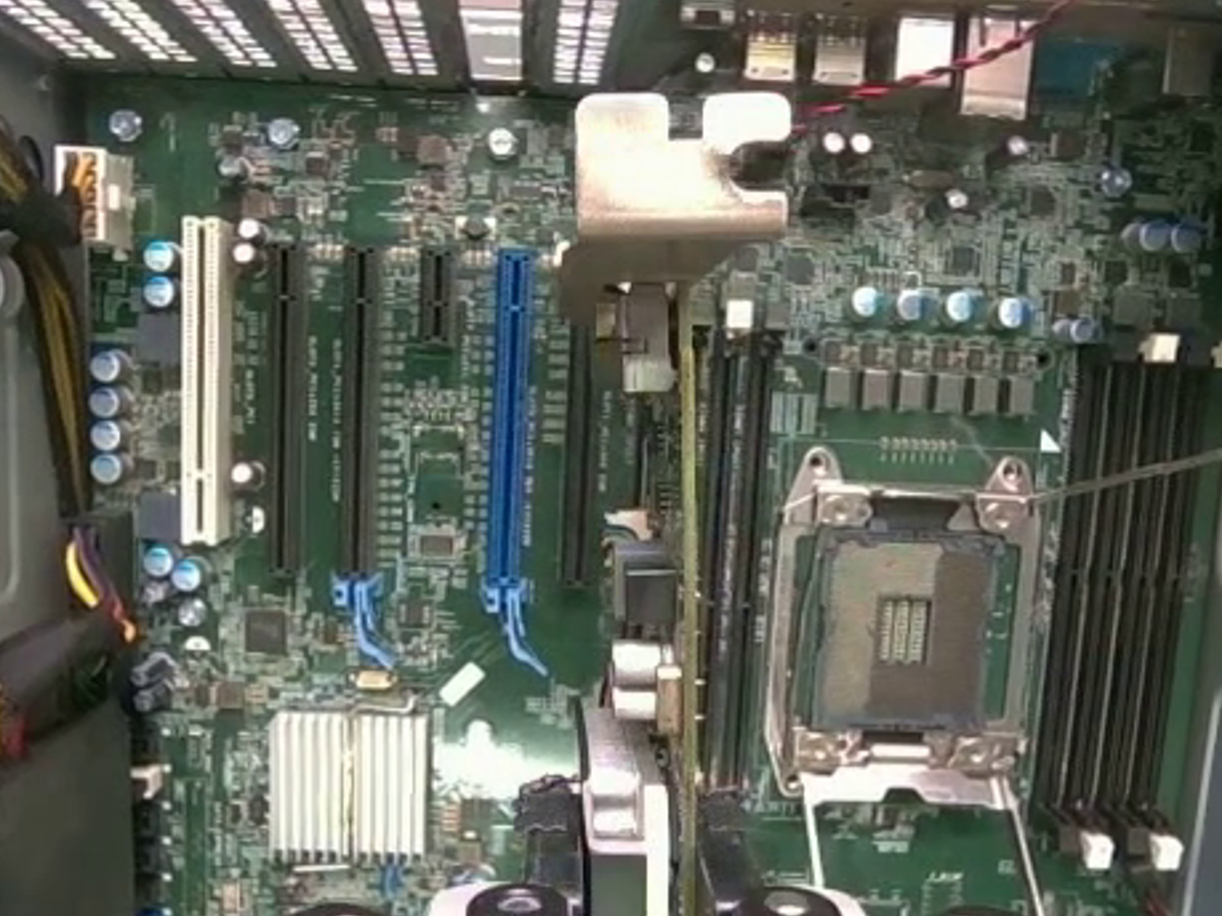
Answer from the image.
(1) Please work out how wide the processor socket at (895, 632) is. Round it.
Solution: 8 cm
